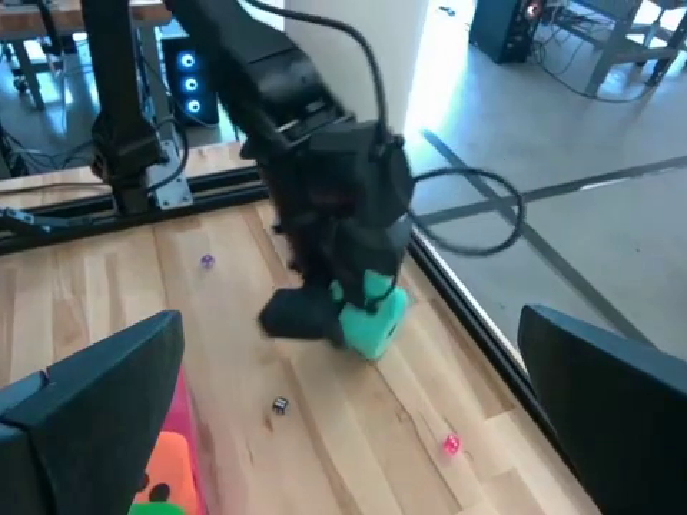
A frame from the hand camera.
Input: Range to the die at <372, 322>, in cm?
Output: 52.2 centimetres
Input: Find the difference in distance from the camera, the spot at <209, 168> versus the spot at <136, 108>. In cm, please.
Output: 23.9 centimetres
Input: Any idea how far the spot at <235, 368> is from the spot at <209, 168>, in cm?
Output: 39.9 centimetres
